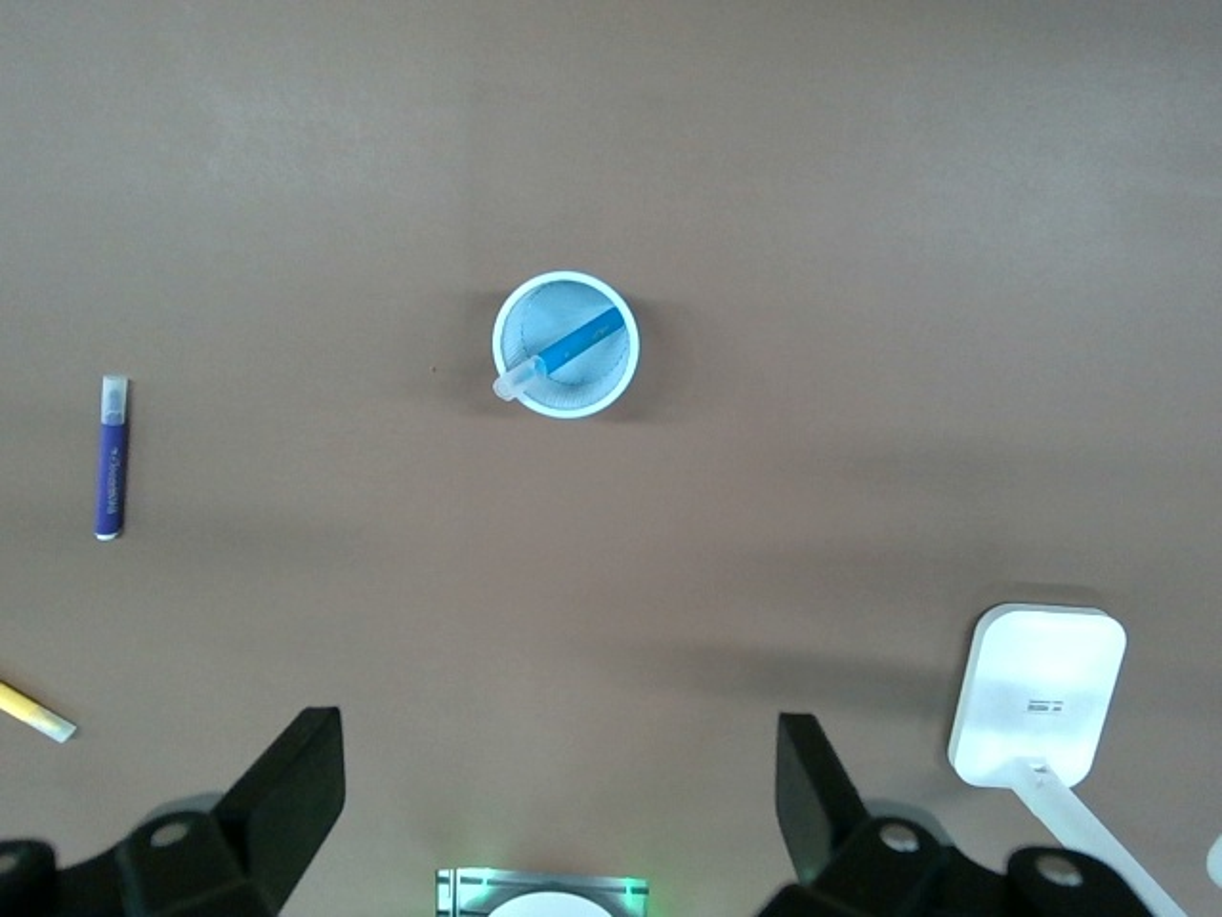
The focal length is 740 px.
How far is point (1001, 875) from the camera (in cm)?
10.2
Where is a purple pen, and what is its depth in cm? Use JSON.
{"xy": [113, 486], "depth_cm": 57.2}
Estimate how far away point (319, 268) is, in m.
0.538
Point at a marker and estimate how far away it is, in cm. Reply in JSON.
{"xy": [564, 350], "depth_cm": 48.5}
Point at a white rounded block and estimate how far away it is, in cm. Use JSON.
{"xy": [1039, 692], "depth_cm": 60.8}
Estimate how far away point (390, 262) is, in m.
0.537
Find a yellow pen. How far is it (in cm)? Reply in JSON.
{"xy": [37, 711], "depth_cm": 62.8}
